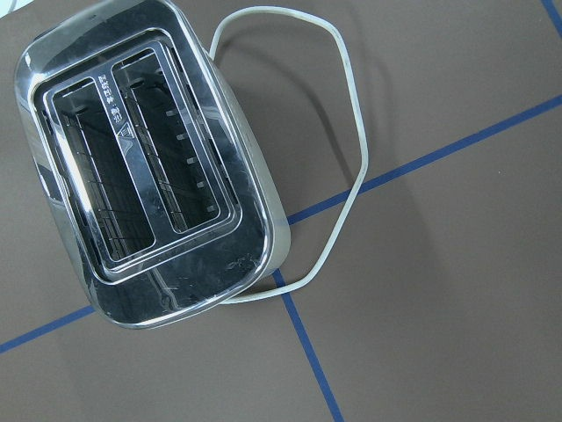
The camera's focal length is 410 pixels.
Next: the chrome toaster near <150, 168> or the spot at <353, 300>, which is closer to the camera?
chrome toaster near <150, 168>
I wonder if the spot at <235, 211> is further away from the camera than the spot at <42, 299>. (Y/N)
N
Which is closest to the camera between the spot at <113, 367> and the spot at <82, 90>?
spot at <82, 90>
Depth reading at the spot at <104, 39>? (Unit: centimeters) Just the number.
31.4
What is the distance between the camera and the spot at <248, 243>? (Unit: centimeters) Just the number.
29.4
